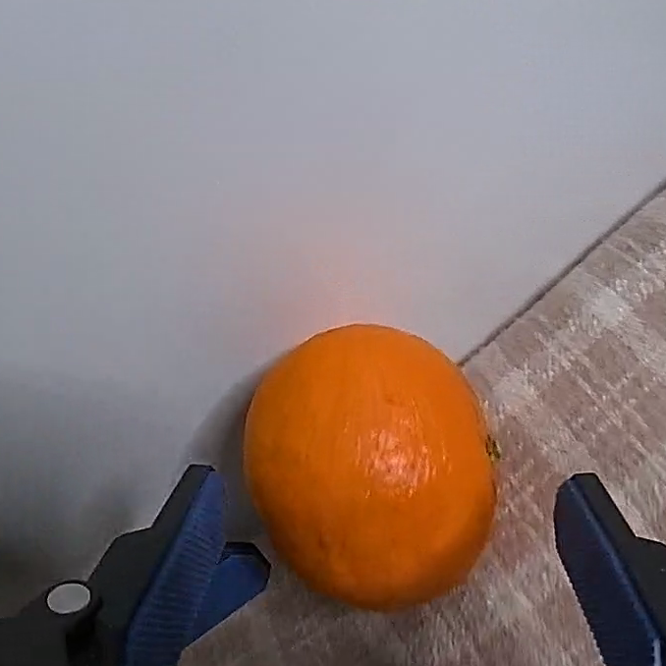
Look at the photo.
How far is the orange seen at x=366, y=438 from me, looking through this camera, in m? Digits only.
0.122
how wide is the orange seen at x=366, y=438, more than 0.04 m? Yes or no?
Yes.
